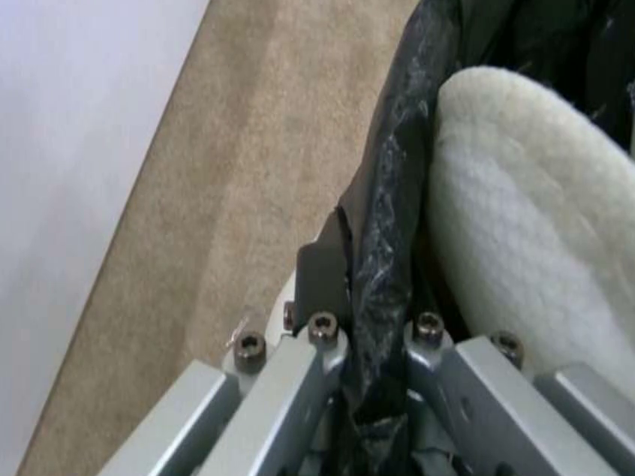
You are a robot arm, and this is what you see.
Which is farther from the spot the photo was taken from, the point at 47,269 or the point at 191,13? The point at 191,13
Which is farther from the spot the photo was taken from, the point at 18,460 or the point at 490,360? The point at 18,460
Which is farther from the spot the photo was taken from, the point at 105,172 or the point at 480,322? The point at 105,172
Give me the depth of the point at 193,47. 714 mm
